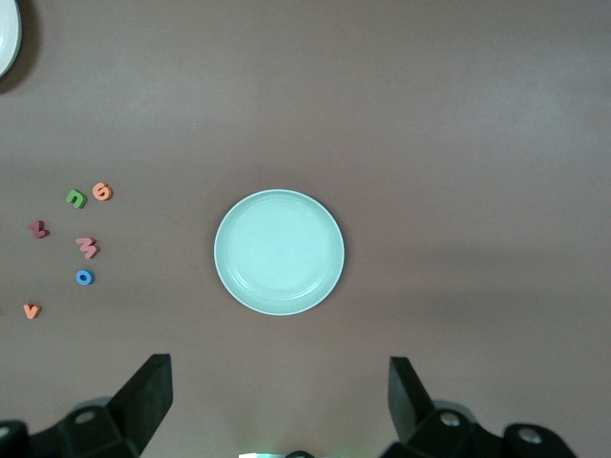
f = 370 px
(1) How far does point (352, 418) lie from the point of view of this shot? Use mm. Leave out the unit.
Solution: 647
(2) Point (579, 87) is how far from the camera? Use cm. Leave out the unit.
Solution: 53.2
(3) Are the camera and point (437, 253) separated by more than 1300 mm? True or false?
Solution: false
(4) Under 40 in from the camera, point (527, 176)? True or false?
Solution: true
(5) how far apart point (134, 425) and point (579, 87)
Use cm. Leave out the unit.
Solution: 67.0
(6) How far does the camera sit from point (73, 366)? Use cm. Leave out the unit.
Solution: 64.1
